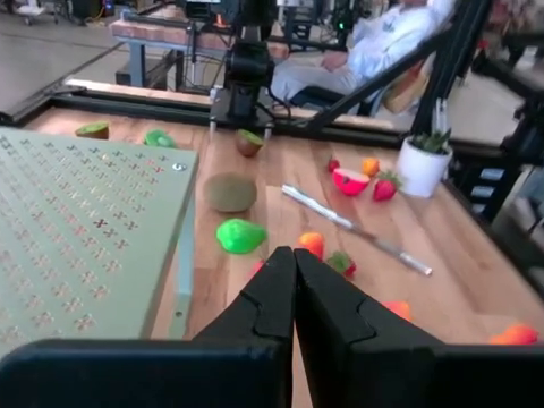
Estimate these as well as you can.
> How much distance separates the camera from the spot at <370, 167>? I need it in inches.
24.7
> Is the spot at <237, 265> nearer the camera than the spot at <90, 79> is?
yes
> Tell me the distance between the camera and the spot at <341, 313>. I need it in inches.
2.7
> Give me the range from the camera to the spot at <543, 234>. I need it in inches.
88.8
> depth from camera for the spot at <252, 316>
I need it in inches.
2.6
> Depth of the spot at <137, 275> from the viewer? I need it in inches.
6.4
